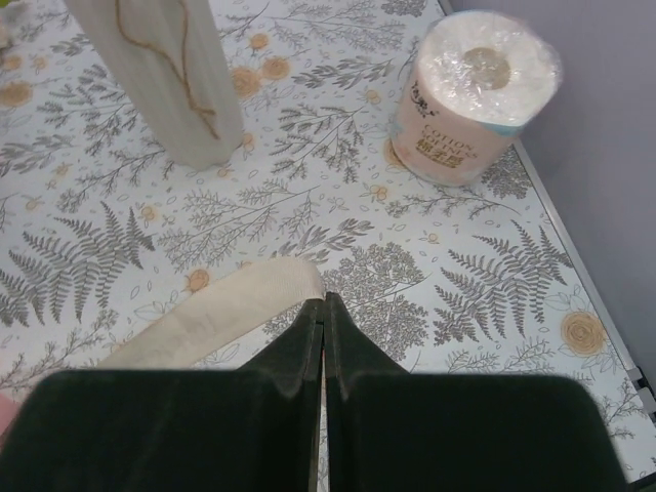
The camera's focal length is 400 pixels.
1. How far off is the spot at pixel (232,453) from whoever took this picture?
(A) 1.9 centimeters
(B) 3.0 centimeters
B
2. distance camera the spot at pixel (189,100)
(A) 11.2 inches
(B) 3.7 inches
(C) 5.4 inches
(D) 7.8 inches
A
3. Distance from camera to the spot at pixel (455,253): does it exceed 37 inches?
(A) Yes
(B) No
B
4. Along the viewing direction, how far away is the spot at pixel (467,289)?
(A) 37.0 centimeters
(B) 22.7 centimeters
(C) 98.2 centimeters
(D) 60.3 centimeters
A
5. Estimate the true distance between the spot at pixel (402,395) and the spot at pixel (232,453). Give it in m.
0.014 meters.
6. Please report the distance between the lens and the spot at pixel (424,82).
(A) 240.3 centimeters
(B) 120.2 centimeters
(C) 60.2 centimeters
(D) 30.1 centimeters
D
